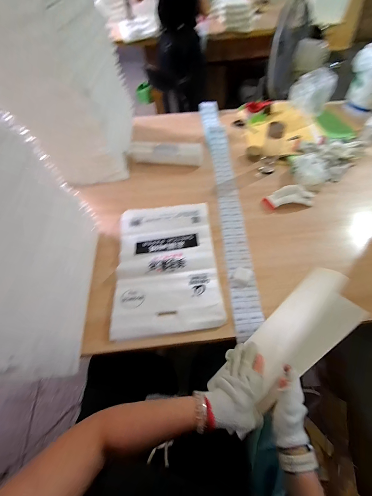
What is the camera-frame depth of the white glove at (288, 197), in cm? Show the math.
Edges: (262, 198), (315, 194)
Physical size across the view ≈ 19.5 cm
Size in the image = √((315 - 262)² + (198 - 194)²) = 53 px
Focal length ≈ 210 px
Depth = focal length · physical size / size in the image = 210 · 19.5 / 53 = 77.3 cm
